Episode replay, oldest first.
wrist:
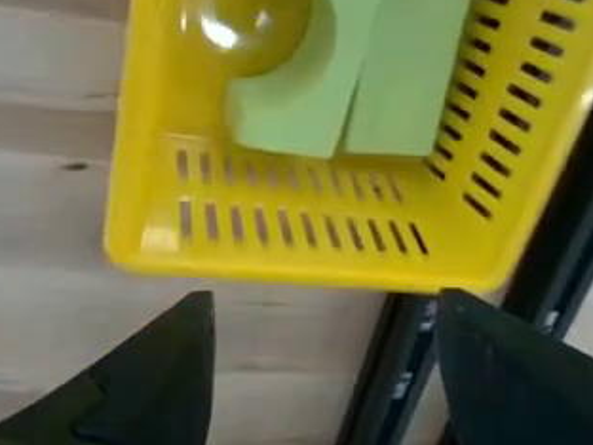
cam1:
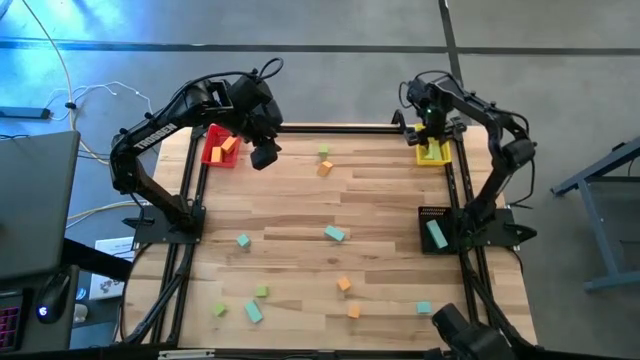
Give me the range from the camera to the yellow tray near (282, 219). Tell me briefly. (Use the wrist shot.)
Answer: I'd say 17.5 cm.
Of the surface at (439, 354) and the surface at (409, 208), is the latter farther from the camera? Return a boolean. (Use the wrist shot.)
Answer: true
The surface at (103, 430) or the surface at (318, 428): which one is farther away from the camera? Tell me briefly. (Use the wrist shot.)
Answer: The surface at (318, 428) is further.
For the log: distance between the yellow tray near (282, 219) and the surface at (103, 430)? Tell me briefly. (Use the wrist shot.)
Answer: Estimated: 11.8 cm.
